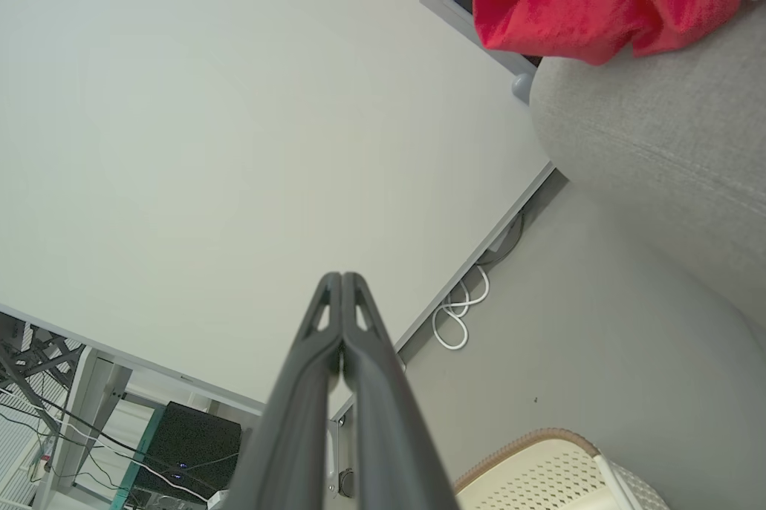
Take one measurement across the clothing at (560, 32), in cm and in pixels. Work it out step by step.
Physical size: about 14.7 cm
Endpoints: (477, 32), (709, 32)
Size in pixels = 709 - 477 = 232 px
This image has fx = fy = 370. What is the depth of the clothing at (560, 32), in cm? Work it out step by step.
Depth = focal length * physical size / size in pixels = 370 * 14.7 / 232 = 23.4 cm
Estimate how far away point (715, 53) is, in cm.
19.4
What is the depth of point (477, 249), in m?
0.803
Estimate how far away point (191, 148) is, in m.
0.666
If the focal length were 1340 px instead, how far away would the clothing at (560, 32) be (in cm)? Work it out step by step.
Depth = focal length * physical size / size in pixels = 1340 * 14.7 / 232 = 84.9 cm
